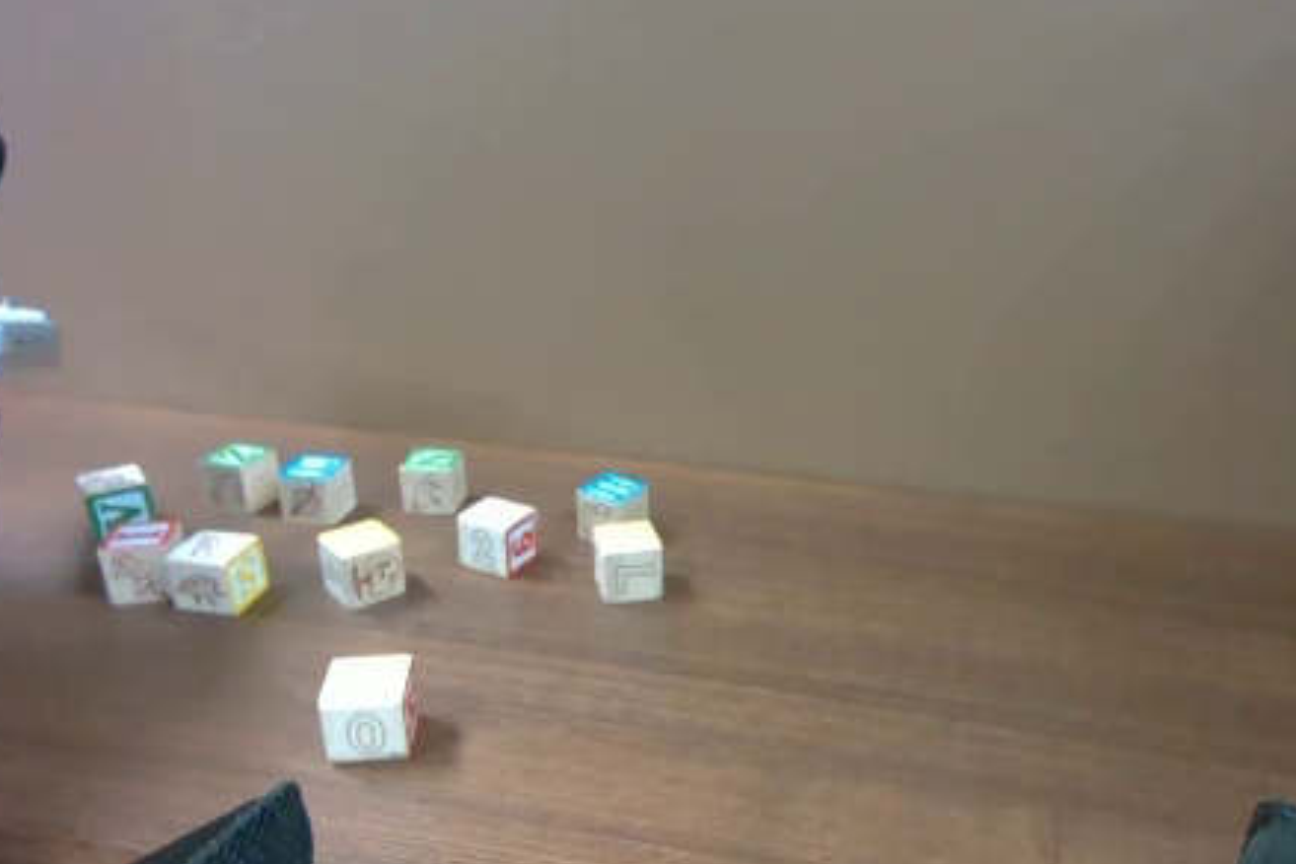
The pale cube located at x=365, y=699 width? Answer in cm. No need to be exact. Somewhere near 3 centimeters.
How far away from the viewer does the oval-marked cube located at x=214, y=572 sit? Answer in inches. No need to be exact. I'd say 18 inches.
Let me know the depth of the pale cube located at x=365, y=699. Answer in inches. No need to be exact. Looks like 14 inches.
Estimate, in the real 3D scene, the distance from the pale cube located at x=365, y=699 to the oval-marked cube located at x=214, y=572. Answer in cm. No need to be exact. Around 15 centimeters, point to point.
